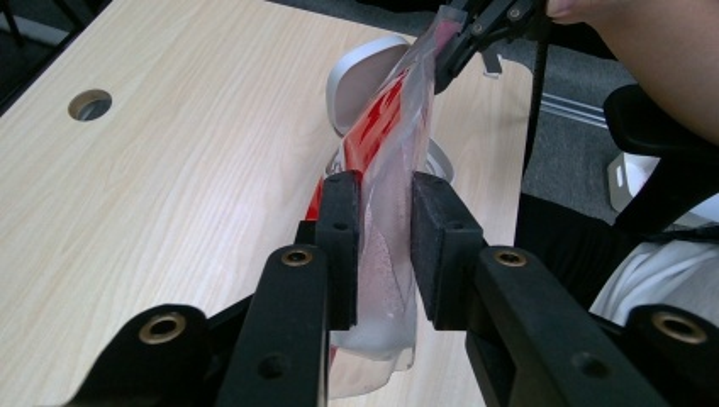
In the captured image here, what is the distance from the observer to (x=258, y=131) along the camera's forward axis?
1.419ft

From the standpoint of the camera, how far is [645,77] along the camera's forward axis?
359mm

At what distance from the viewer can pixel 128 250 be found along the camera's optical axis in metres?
0.362

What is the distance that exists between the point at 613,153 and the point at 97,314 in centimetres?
138.7

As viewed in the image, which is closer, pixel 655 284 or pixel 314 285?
pixel 314 285

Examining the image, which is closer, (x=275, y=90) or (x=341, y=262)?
(x=341, y=262)

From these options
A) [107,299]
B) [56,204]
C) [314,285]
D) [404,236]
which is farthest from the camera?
[56,204]

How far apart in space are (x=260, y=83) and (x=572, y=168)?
1047mm

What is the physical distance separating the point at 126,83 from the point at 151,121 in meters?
0.073

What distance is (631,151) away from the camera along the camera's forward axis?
0.388 m

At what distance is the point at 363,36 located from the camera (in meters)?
0.511

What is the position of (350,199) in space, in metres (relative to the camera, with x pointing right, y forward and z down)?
(-0.002, 0.099, -0.001)

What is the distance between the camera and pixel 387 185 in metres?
0.114

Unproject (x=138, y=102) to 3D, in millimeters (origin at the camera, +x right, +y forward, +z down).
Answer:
(-268, 444, -123)

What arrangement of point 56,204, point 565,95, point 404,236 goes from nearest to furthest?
point 404,236 → point 56,204 → point 565,95

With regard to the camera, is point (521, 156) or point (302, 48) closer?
point (521, 156)

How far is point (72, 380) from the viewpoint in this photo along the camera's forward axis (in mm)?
310

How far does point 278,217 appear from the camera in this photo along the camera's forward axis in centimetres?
38.5

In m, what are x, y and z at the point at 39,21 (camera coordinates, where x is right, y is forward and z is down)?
(-1.203, 1.380, -0.688)

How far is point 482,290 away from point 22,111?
1.860 feet

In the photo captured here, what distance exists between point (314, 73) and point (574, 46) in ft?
4.044

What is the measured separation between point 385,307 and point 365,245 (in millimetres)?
19

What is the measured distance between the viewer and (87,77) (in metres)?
0.459
